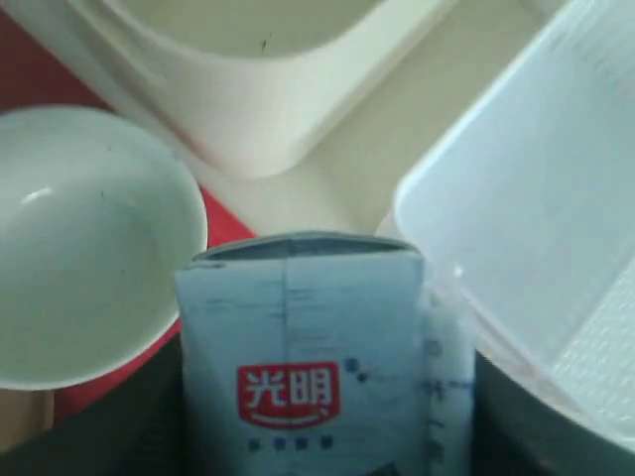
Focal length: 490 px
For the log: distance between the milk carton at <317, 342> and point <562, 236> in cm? Looks like 27.6cm.
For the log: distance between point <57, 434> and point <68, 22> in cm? Looks like 29.9cm.
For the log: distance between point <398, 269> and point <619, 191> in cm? Looks like 30.3cm.
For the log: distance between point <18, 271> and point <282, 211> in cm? Looks like 14.4cm.
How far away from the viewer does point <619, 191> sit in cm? About 31.7cm.
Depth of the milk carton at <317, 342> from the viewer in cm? It's about 7.6cm away.
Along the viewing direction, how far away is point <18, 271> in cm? About 25.9cm from the camera.
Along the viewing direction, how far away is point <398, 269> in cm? Somewhere near 7.6cm.
